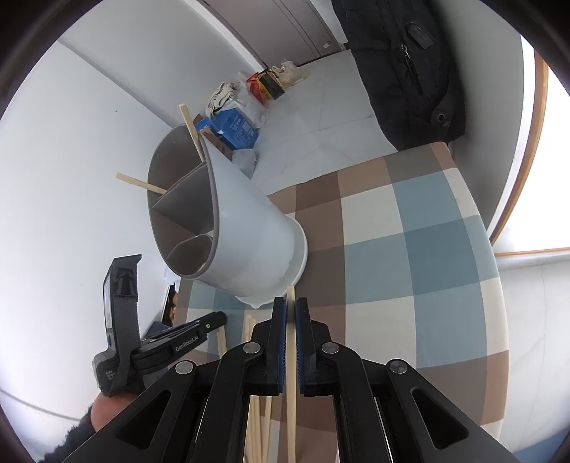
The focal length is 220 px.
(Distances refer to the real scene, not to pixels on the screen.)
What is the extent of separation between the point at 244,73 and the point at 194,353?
236.8 cm

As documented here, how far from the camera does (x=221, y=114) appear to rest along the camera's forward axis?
115.0 centimetres

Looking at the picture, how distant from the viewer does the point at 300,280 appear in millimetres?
234

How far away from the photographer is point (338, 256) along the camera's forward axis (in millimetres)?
221

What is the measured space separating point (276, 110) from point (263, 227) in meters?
1.59

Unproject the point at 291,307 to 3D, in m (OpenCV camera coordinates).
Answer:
(0.000, 0.034, 0.121)

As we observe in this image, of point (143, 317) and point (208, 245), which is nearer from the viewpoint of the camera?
point (208, 245)

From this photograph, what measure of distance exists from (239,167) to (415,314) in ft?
3.67

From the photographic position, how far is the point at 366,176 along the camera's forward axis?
9.53 inches

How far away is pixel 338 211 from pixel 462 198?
14.0cm

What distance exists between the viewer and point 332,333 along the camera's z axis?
19.1 centimetres

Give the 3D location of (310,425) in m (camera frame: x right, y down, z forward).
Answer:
(0.018, 0.168, 0.156)

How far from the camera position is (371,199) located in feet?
0.74

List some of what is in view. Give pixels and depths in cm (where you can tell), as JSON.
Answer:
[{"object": "black jacket", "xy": [409, 63]}, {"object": "grey divided utensil holder", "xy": [228, 228], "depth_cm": 15.2}, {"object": "single chopstick", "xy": [290, 374]}]

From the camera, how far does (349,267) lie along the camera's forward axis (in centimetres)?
21.0

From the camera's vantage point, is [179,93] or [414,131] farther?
[179,93]

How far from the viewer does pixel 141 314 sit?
880 mm
